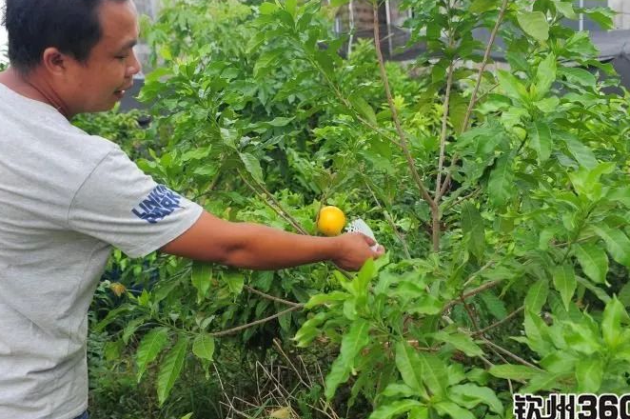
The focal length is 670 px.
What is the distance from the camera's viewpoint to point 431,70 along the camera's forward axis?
2510 millimetres

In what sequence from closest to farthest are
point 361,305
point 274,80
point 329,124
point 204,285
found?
point 361,305
point 204,285
point 329,124
point 274,80

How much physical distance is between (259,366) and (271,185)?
5.36ft

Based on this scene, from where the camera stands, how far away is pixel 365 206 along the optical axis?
10.6 feet

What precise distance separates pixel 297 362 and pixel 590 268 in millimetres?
1735

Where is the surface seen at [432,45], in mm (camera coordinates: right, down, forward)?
(432, -603, 2446)

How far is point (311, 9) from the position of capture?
7.36 ft

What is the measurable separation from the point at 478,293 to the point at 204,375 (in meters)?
1.77

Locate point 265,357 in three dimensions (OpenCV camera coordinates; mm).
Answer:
(-216, 641, 2891)

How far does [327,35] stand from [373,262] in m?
2.46

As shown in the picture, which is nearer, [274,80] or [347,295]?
[347,295]

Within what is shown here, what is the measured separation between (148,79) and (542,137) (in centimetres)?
128

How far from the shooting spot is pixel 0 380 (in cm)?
174

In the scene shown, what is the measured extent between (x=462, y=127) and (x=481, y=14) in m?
0.40

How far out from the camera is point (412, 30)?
8.13 ft

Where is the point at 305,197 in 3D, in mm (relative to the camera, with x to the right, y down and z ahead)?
(-62, -81, 4567)

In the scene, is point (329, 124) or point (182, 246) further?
point (329, 124)

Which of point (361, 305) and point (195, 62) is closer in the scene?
point (361, 305)

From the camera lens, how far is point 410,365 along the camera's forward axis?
1.42 meters

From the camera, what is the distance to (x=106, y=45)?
1697 millimetres

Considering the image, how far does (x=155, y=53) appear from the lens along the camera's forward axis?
5.99 m

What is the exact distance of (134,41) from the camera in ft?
5.77

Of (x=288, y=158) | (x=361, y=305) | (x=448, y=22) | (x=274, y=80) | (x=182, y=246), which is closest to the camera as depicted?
(x=361, y=305)
